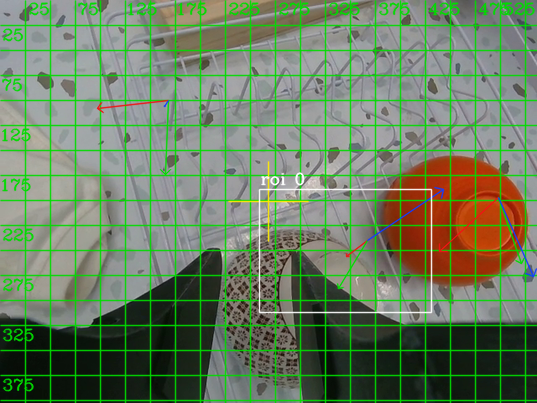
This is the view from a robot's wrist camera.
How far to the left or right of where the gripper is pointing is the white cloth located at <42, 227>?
Left: 16.7 centimeters
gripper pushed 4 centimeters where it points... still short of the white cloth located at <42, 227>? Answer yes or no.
Yes
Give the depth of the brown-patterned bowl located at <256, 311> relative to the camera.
Approximately 19.9 centimeters
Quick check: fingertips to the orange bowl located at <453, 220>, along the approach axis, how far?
Approximately 6.6 centimeters
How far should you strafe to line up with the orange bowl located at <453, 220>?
Right: 13.8 centimeters
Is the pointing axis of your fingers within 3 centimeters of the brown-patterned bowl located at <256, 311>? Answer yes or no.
No
